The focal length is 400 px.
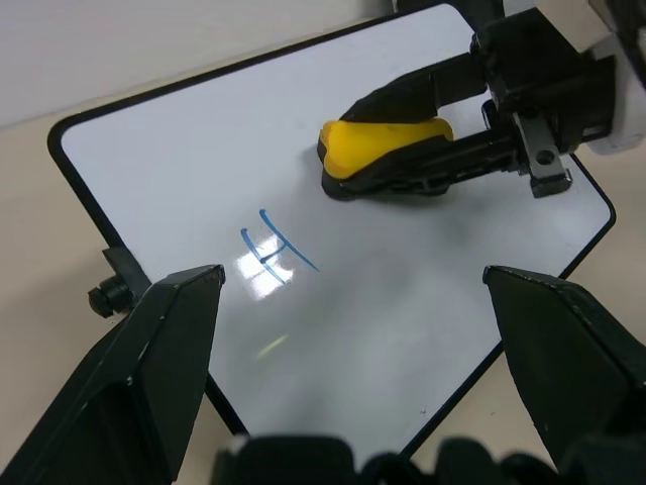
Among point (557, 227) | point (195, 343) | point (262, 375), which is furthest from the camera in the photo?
point (557, 227)

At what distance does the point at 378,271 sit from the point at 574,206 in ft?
0.52

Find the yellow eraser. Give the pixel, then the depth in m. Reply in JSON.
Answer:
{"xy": [384, 140], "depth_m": 0.191}

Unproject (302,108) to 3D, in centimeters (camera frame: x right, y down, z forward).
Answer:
(-1.1, -7.1, 20.9)

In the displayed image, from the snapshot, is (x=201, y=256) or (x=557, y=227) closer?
(x=201, y=256)

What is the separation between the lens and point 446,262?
208 millimetres

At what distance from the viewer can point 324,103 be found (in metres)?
0.21

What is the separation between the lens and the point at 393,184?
0.592 ft

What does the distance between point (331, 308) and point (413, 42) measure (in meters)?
0.19

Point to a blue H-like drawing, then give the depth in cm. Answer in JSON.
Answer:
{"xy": [275, 249], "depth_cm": 17.9}

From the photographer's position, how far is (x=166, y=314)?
70 mm

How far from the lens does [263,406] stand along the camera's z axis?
0.16 m

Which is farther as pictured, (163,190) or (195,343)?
(163,190)

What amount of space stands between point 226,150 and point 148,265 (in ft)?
0.21

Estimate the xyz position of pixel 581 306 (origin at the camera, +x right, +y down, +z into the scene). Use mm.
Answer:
(47, 11, 72)

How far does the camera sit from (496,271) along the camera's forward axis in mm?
103

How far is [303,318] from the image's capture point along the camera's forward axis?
0.17m

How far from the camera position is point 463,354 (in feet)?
0.64
